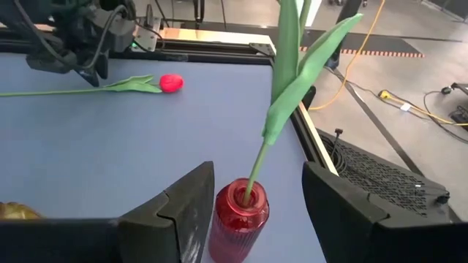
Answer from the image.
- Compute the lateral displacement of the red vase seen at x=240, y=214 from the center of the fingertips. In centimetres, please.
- 0.7cm left.
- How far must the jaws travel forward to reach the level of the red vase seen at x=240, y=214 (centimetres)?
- 7.2cm.
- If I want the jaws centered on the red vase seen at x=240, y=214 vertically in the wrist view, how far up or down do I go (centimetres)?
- 8.2cm down.
